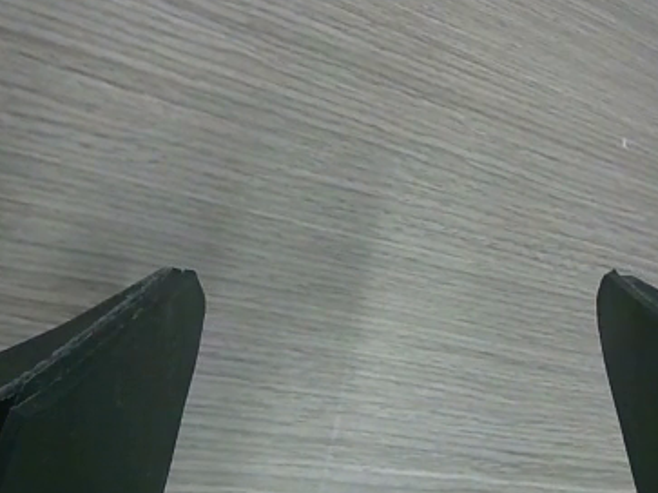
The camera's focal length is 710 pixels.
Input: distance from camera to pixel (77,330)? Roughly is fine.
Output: 113 millimetres
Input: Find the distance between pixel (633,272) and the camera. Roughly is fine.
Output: 290 millimetres
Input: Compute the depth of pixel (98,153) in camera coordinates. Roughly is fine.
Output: 213 millimetres
